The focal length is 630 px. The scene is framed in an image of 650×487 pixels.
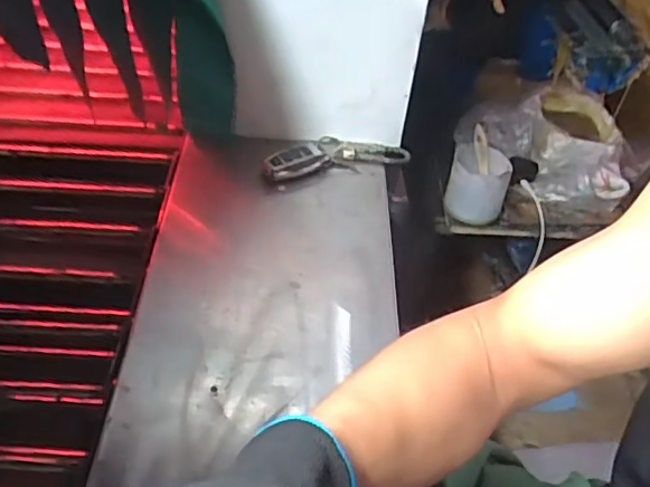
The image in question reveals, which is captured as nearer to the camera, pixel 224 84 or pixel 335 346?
pixel 335 346

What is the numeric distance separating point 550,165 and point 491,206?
16.0cm

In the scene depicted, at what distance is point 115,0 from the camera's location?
64.0 cm

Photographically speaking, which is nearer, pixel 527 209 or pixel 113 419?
pixel 113 419

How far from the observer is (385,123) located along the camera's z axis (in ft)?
2.62

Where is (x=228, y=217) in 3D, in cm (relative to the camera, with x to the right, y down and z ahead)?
(-10.0, -2.7, 65.8)

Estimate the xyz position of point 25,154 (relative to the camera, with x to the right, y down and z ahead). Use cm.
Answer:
(-36.5, -10.8, 76.7)

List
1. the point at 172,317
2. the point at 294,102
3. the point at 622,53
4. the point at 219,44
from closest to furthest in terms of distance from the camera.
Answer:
the point at 172,317, the point at 219,44, the point at 294,102, the point at 622,53

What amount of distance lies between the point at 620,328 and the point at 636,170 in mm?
1512

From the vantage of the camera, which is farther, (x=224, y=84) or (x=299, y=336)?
(x=224, y=84)

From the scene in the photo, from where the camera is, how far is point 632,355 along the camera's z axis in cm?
33.4

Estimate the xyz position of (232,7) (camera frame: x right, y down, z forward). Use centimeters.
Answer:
(-9.6, -24.3, 65.1)

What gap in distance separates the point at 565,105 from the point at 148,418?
3.322ft

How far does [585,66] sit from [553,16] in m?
0.13

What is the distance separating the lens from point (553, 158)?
1.07 m

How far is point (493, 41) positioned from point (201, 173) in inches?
29.92

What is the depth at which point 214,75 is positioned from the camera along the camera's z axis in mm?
707

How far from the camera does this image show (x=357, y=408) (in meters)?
0.33

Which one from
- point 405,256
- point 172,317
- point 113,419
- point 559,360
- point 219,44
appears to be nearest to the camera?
point 559,360

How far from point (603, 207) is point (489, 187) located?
0.21 meters

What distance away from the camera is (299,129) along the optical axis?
810 mm

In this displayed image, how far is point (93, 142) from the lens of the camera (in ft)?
2.82

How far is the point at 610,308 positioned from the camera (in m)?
0.33
